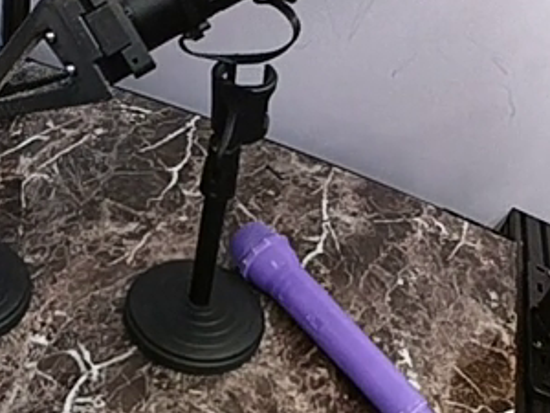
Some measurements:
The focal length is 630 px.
Would you say the surface at <39, 382> lies more than 0.3 metres from where the camera is? Yep
Compute the depth of the surface at <294, 180> in camera coordinates. 0.694 metres
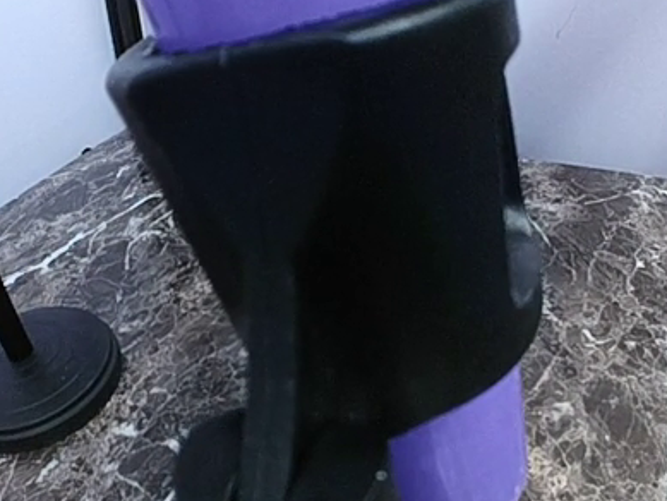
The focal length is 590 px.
Would you say the surface at <630, 52> lies more than 0.2 metres from where the camera is? Yep
Compute the depth of the surface at <28, 120> in camera coordinates. 0.590 metres
